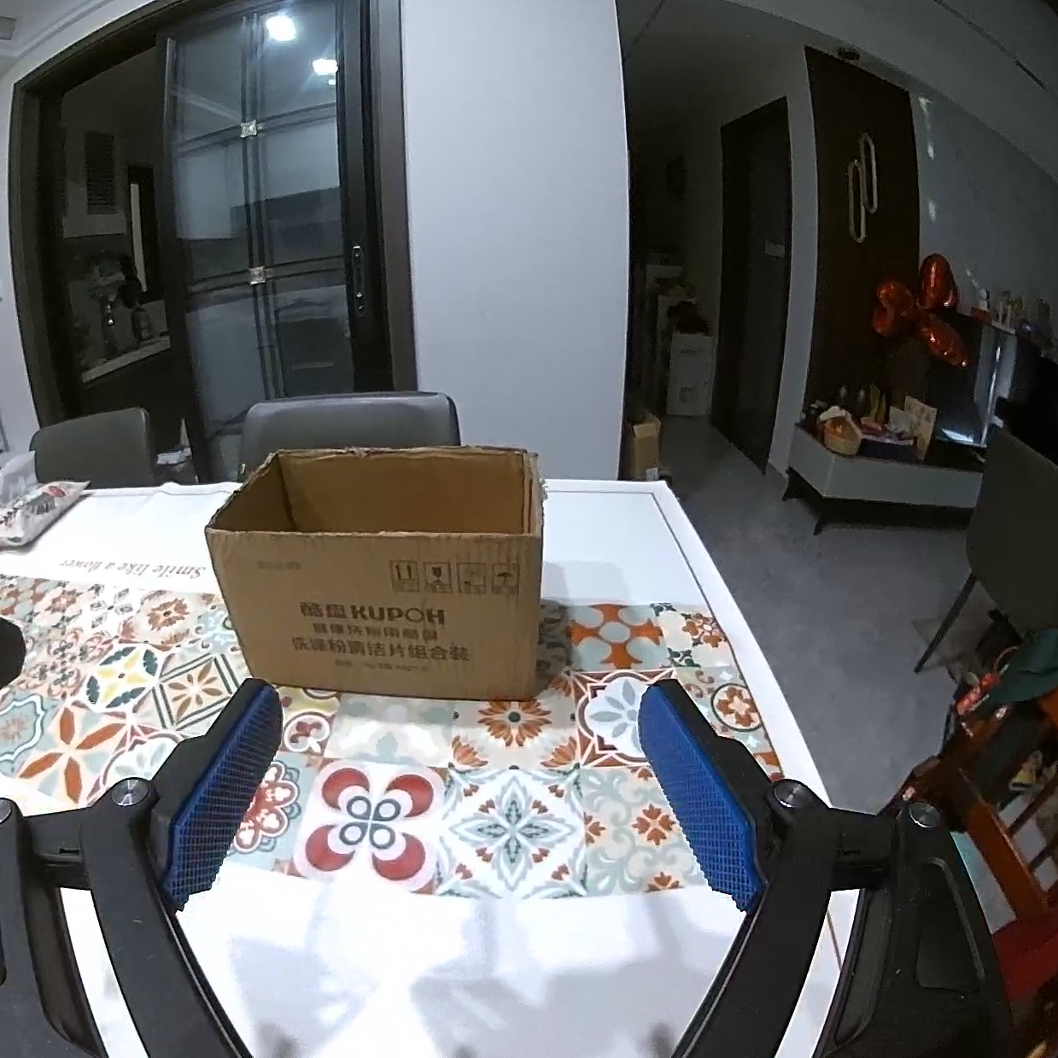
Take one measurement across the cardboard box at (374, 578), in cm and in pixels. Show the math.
Actual span ≈ 20.6 cm
Edge pixels: (374, 450), (374, 692)
Apparent span = 692 - 450 = 242 px
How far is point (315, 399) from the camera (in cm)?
83.4
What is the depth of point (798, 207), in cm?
177.7
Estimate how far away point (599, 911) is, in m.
0.241
